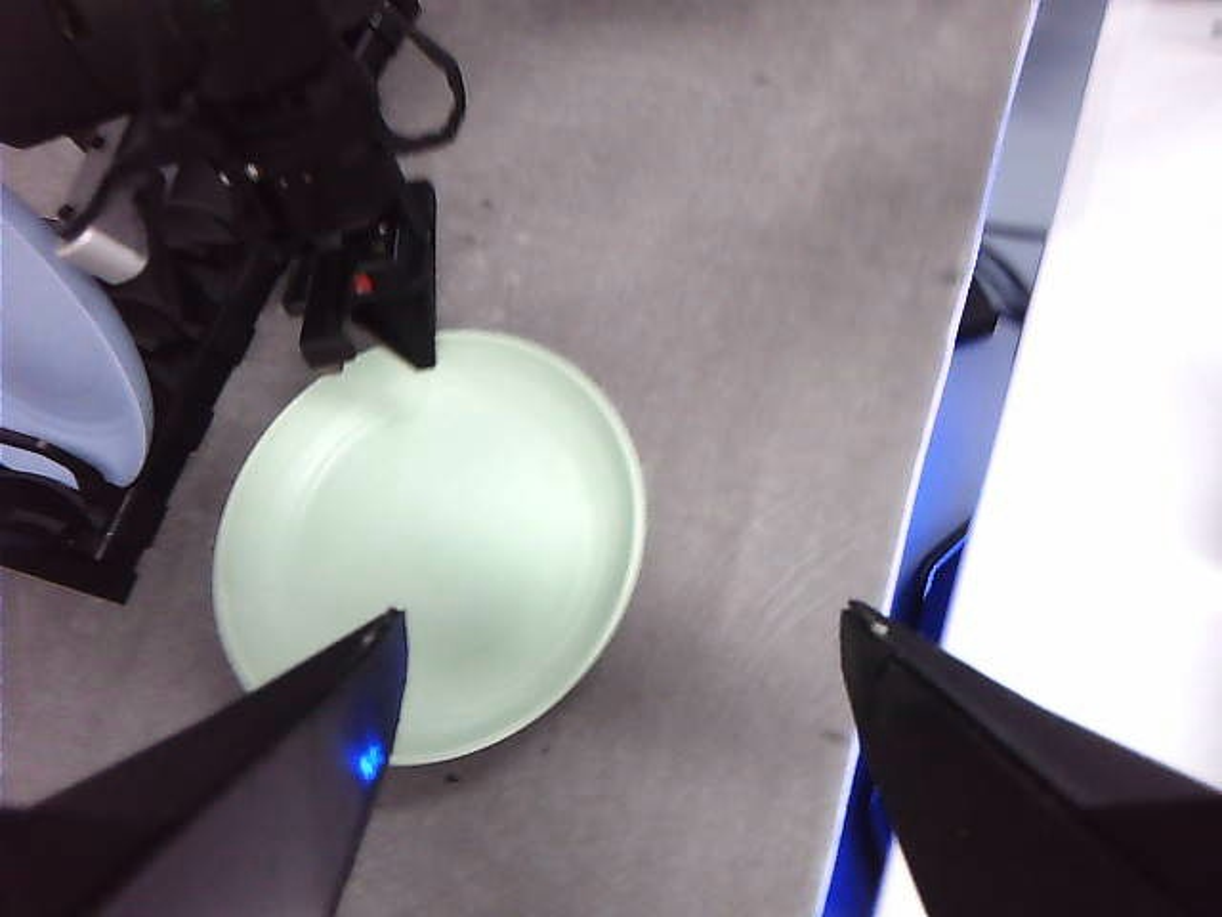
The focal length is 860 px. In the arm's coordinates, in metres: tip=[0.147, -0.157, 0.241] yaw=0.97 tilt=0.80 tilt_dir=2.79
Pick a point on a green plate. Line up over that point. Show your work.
Green plate: pixel (430, 533)
Where the gripper would land: (774, 760)
Error right in the picture ~ -0.153 m
Error up in the picture ~ 0.103 m
Picture right, in the arm's axes = (cos(yaw), sin(yaw)) = (cos(0.97), sin(0.97)) = (0.565, 0.825)
Picture up, in the arm's axes = (-sin(yaw), cos(yaw)) = (-0.825, 0.565)
Move = error right * picture right + error up * picture up = -0.153 * (0.565, 0.825) + 0.103 * (-0.825, 0.565) = (-0.171, -0.068) m
Target = tip + move = (0.147, -0.157) + (-0.171, -0.068) = (-0.024, -0.225) m
Distance to move = sqrt((-0.171)**2 + (-0.068)**2) = 0.184 m
Already lined up (within 0.02 m)? 0.184 >= 0.02, so no
